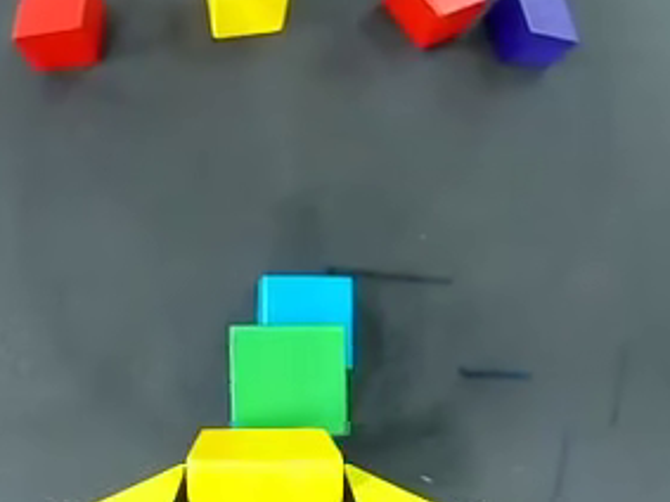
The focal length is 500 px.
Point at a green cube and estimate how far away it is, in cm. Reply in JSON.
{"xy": [285, 368], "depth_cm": 12.8}
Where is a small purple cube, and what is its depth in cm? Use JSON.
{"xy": [529, 24], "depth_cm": 17.8}
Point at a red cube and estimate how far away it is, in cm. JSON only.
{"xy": [60, 13], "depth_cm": 15.8}
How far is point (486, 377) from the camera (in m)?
0.195
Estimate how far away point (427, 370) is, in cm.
19.2
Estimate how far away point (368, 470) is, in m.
0.187
